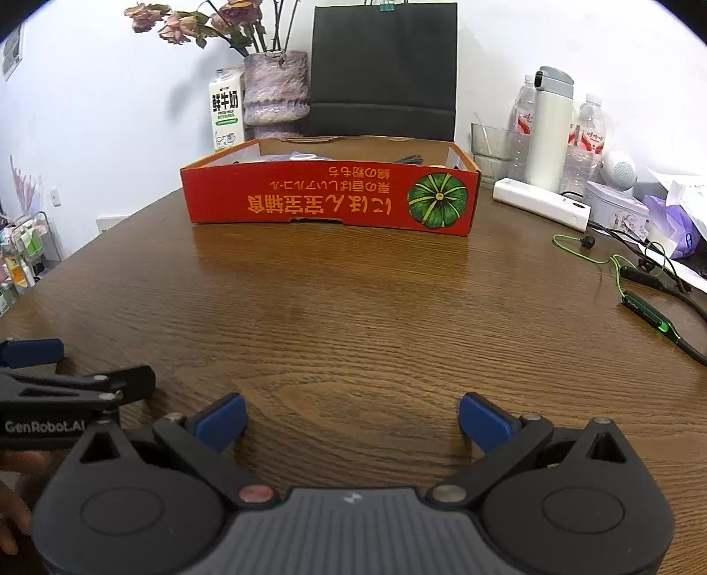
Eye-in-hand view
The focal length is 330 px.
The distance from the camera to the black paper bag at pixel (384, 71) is 0.423 m.
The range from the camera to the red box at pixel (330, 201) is 0.314 m.
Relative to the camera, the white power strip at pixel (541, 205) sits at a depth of 0.382 m.
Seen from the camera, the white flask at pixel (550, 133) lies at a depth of 0.375 m.
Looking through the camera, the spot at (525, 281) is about 0.253 m away.
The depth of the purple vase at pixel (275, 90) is 0.467 m.
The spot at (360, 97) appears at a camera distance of 0.459 m.
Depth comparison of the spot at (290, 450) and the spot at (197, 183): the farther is the spot at (197, 183).
